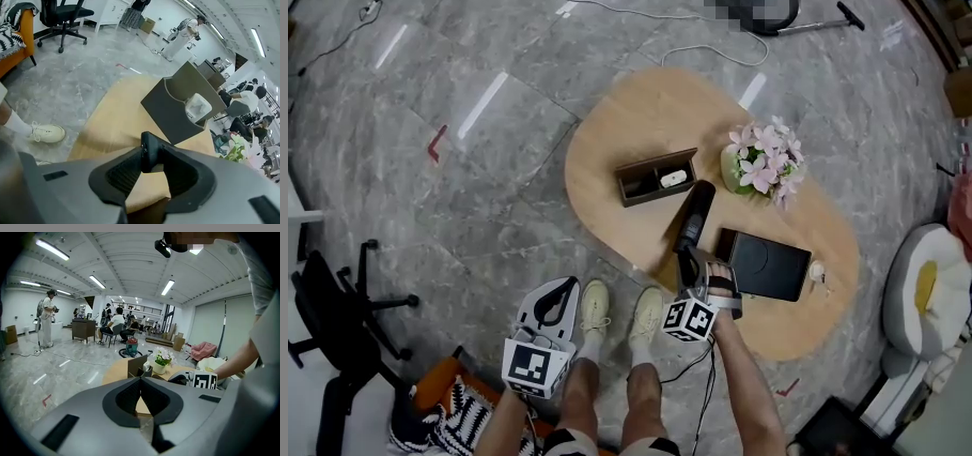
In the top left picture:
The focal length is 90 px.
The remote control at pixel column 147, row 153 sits 102 mm from the camera.
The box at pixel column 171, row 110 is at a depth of 210 mm.
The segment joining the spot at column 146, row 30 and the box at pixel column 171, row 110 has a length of 5012 mm.
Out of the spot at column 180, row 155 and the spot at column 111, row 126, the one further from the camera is the spot at column 111, row 126.
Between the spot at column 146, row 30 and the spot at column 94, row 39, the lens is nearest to the spot at column 94, row 39.
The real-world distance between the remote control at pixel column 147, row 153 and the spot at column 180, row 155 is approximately 40 mm.
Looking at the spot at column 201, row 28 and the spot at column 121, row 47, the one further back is the spot at column 201, row 28.
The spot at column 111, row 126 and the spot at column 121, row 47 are 1694 mm apart.
